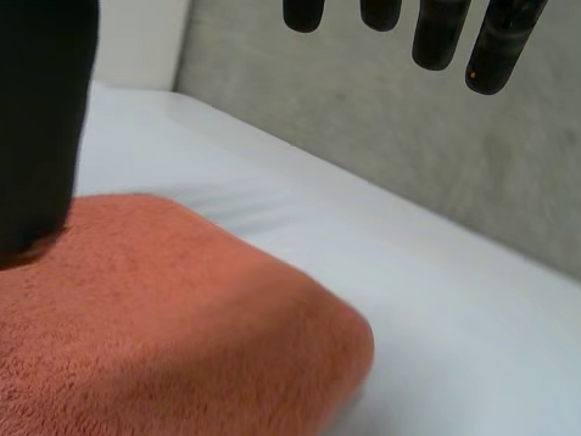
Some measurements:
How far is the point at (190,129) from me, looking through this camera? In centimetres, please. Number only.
68.6

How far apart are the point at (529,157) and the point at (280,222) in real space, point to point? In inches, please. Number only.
12.9

